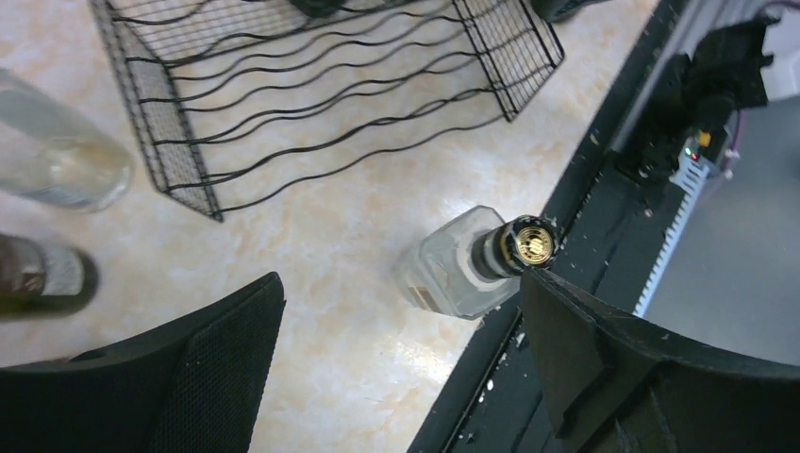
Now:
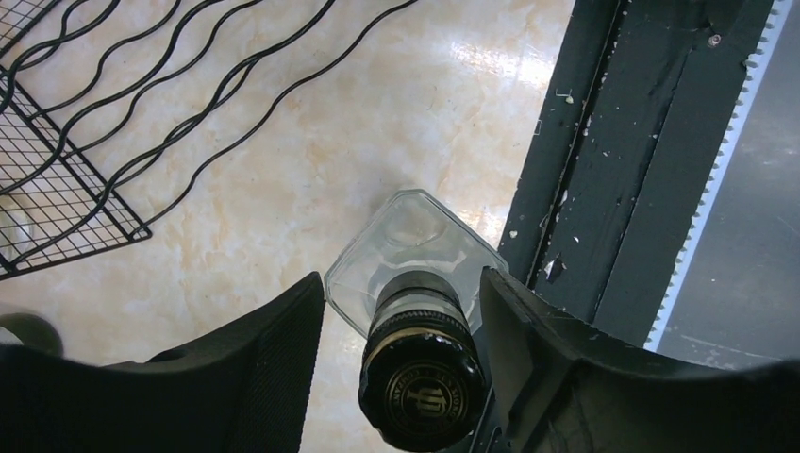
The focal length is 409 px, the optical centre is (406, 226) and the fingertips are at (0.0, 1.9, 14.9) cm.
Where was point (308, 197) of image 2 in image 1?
[355, 231]
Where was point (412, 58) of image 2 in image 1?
[458, 163]
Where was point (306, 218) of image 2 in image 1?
[349, 246]
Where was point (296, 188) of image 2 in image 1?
[349, 222]
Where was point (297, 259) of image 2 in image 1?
[331, 275]
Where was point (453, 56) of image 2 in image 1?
[485, 170]
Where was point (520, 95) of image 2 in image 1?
[523, 208]
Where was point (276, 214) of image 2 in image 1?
[327, 236]
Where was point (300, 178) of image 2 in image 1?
[355, 216]
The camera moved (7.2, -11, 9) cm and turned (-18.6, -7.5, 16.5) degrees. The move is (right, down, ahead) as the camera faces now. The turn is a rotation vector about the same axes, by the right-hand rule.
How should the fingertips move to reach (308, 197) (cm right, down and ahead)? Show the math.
Same point in image 1: (355, 231)
Lens distortion: small
With the camera's turn undone = (355, 231) rotated by (18.6, 7.5, -16.5) degrees = (391, 104)
Parallax in y = 104 - 197 = -93 px
Pixels from centre = 104 - 226 = -122 px
Depth = (focal length * move down - pixels from centre * move ahead) / parallax = (409 * (-11) - (-122) * 9) / (-93) = (-4499 - (-1098)) / (-93) = -3401 / (-93) = 36.6 cm
Right of the camera = (x - centre x) * depth / focal length = (308 - 406) * 36.6 / 409 = -8.8 cm
Down from the camera = (y - centre y) * depth / focal length = (197 - 226) * 36.6 / 409 = -2.6 cm
Offset = (right, down, depth) - fingertips = (-8.8, -2.6, 36.6) - (0.0, 1.9, 14.9) = (-8.8, -4.5, 21.7) cm
Between the fingers? no
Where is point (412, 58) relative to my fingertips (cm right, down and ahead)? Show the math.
Same point in image 1: (458, 163)
Lens distortion: small
With the camera's turn undone = (458, 163) rotated by (18.6, 7.5, -16.5) degrees = (479, -11)
Parallax in y = -11 - 58 = -69 px
Pixels from centre = -11 - 226 = -237 px
Depth = (focal length * move down - pixels from centre * move ahead) / parallax = (409 * (-11) - (-237) * 9) / (-69) = (-4499 - (-2133)) / (-69) = -2366 / (-69) = 34.3 cm
Right of the camera = (x - centre x) * depth / focal length = (412 - 406) * 34.3 / 409 = 0.5 cm
Down from the camera = (y - centre y) * depth / focal length = (58 - 226) * 34.3 / 409 = -14.1 cm
Offset = (right, down, depth) - fingertips = (0.5, -14.1, 34.3) - (0.0, 1.9, 14.9) = (0.5, -16.0, 19.4) cm
Between the fingers? no
